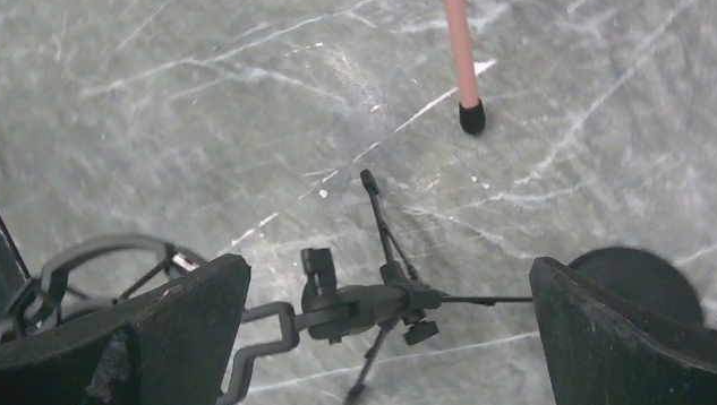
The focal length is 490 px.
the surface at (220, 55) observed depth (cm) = 44.1
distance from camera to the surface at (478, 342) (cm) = 36.5
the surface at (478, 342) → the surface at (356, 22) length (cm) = 28.0
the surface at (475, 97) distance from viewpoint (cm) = 35.6
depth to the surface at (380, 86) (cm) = 40.6
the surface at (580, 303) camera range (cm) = 10.2
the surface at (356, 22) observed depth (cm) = 41.8
